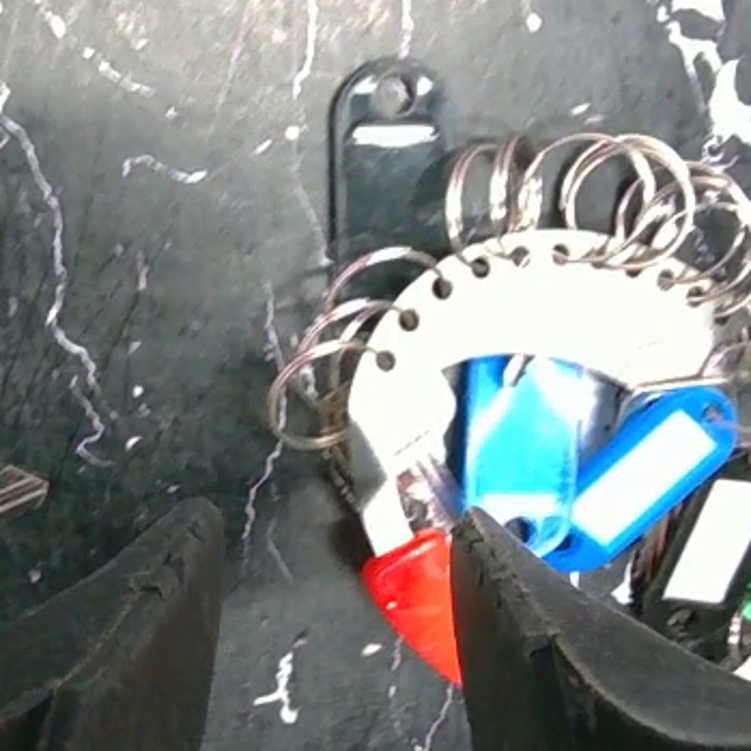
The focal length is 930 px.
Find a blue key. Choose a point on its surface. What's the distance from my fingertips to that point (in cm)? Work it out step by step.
Where the fingertips would meet: pixel (331, 524), depth ~ 14.9 cm
Blue key: pixel (670, 446), depth ~ 18.3 cm
Ahead = object depth - fingertip depth = 18.3 - 14.9 = 3.4 cm
Right of the fingertips ~ 6.6 cm
Down from the fingertips ~ -1.1 cm
Distance = sqrt(ahead**2 + right**2 + down**2) = sqrt(3.4**2 + 6.6**2 + (-1.1)**2) = 7.5 cm
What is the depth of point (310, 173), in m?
0.158
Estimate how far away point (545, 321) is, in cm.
17.5
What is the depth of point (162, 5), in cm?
14.4
